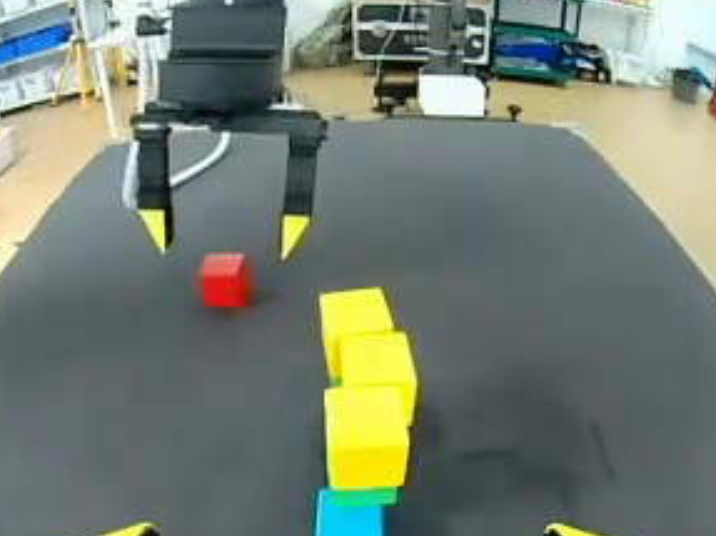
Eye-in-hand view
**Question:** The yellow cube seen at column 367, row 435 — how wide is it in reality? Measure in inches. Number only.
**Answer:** 1.2

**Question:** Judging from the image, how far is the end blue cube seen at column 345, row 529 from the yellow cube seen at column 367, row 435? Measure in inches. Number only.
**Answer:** 2.5

